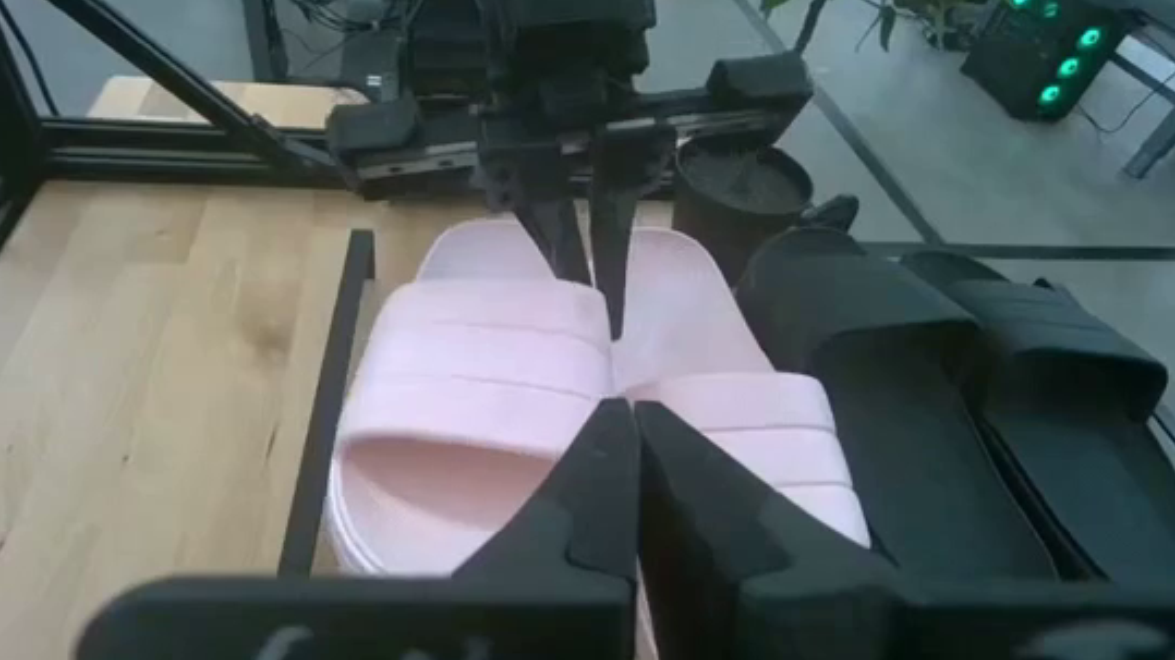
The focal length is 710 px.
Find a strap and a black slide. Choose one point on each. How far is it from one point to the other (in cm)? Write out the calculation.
Strap: at (814, 299), depth ≈ 33.4 cm
Black slide: at (1067, 384), depth ≈ 34.5 cm
Gap across the image ≈ 13.6 cm
Depth gap = 34.5 - 33.4 = 1.1 cm
Total distance = √(gap across the image² + depth gap²) = √(13.6² + 1.1²) = 13.6 cm
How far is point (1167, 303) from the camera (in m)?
2.45
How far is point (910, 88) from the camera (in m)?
3.41
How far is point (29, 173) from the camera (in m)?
0.61
